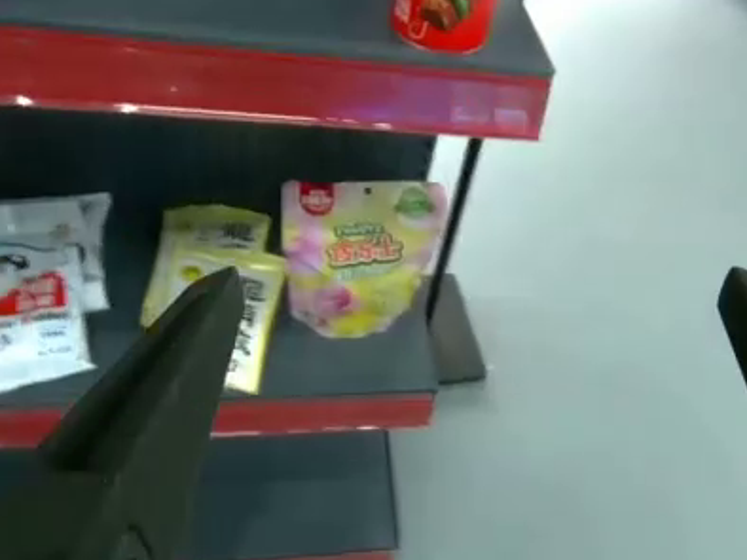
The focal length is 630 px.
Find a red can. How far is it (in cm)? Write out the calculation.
Pixel: (425, 4)
Endpoints: (393, 11), (493, 11)
Span in the image = 493 - 393 = 100 px
Actual span ≈ 6.3 cm
Depth = focal length · actual span / span in the image = 630 · 6.3 / 100 = 39.7 cm
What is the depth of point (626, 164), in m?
2.003
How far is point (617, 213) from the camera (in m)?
1.857
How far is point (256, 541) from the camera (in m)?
0.994
